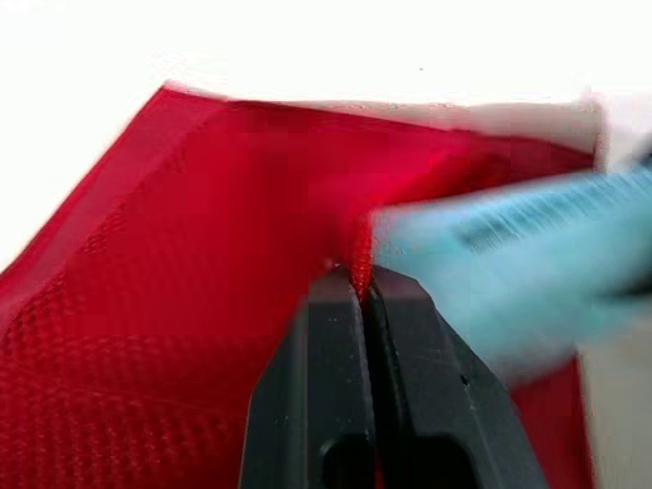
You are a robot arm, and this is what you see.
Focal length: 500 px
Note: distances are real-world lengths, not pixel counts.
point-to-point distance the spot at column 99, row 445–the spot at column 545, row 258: 0.099 m.
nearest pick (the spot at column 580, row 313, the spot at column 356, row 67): The spot at column 580, row 313.
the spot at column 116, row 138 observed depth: 0.200 m.
